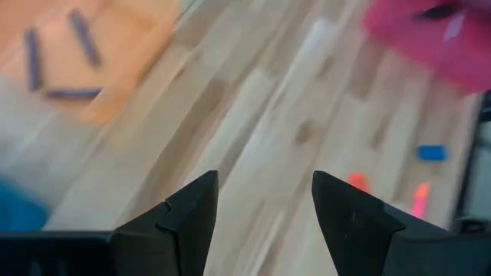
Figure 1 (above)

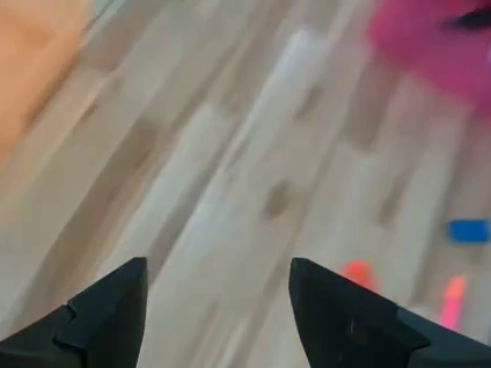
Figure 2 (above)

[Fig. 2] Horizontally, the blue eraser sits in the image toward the right.
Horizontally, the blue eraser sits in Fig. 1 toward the right.
